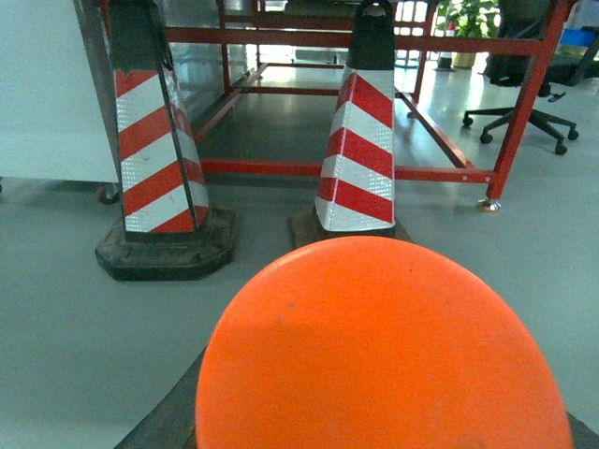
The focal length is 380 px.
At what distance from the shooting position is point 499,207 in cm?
141.8

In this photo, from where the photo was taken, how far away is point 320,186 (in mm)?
1123

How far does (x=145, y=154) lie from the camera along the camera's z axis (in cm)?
92.2

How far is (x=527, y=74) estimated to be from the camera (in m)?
1.168

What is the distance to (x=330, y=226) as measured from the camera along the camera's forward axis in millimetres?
1050

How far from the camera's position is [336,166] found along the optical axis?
990mm

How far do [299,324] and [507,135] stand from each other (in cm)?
141.7

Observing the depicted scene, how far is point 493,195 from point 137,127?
1200 mm

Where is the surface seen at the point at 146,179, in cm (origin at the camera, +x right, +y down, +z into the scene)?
(-39.9, -14.1, 94.7)

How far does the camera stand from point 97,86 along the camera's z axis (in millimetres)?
1130

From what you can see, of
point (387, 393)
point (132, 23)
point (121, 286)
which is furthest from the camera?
point (121, 286)

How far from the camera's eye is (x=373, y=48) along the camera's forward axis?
0.875 m

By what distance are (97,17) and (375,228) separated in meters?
0.998

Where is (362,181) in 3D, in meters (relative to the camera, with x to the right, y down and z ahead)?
(0.151, -0.142, 1.005)

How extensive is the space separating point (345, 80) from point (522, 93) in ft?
2.108

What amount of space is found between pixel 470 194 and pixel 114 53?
1314 mm

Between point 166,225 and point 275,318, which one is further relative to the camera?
point 166,225

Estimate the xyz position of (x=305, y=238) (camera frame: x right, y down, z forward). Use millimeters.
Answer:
(-1, 12, 1140)

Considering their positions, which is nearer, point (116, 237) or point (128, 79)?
point (128, 79)

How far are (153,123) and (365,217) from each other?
23.24 inches

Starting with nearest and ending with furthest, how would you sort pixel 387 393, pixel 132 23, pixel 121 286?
pixel 387 393 → pixel 132 23 → pixel 121 286

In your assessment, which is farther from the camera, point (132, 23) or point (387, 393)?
point (132, 23)

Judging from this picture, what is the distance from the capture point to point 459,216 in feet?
4.452
